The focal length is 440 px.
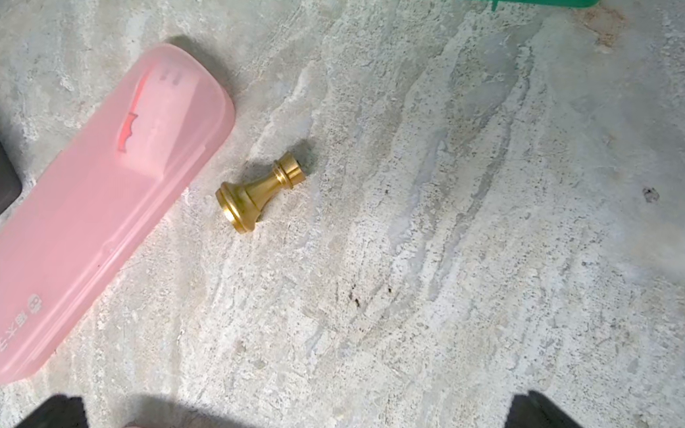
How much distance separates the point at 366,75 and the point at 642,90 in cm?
12.9

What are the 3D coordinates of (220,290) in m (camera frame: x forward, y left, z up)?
(0.245, 0.069, -0.039)

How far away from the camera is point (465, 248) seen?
0.23m

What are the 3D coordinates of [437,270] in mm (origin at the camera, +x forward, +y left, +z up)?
(229, -45, -25)

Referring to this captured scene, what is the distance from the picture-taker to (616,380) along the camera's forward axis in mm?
215

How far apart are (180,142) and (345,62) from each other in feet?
0.34

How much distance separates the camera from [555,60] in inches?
9.07

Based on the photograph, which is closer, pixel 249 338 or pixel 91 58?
pixel 249 338

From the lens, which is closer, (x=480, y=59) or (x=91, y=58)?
(x=480, y=59)

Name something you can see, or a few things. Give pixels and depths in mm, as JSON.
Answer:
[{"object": "frosted pink case", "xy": [90, 215], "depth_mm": 241}, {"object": "marbled grey table", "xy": [534, 221], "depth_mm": 225}, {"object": "small turned brass knob", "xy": [258, 193], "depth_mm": 228}]

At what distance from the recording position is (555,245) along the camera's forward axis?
0.22 meters

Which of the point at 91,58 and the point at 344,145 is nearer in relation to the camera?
the point at 344,145

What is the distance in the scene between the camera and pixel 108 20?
10.79 inches

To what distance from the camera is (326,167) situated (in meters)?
0.24

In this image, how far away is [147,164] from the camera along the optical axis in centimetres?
23.9

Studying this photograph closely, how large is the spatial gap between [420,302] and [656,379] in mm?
98

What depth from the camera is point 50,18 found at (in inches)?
11.08

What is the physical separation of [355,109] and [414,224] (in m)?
0.07
